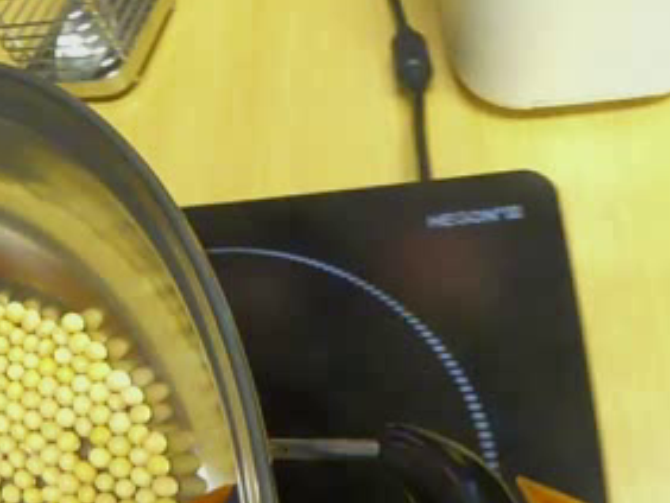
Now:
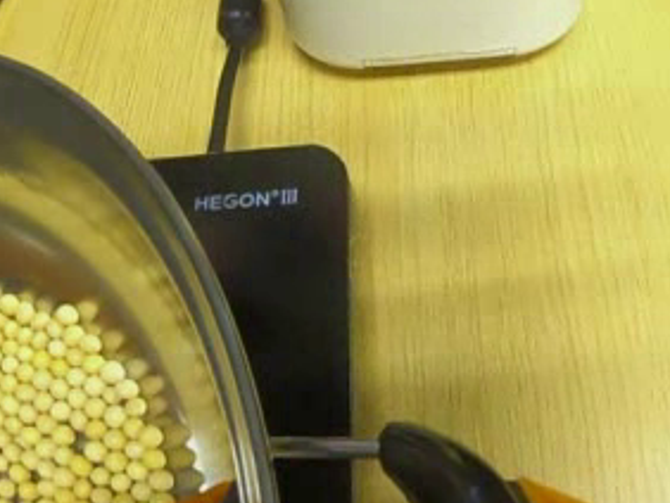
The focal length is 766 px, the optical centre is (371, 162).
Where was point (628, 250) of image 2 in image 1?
out of view
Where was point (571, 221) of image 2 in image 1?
out of view
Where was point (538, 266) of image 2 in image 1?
out of view
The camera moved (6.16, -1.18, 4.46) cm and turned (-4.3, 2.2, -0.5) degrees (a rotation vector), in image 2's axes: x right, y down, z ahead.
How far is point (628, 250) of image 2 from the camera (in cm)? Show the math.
Match in image 1: out of view, so can't triangulate
Depth by eye ≈ 25.3 cm
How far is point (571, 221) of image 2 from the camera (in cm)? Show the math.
Match in image 1: out of view, so can't triangulate
Depth by eye ≈ 26.2 cm
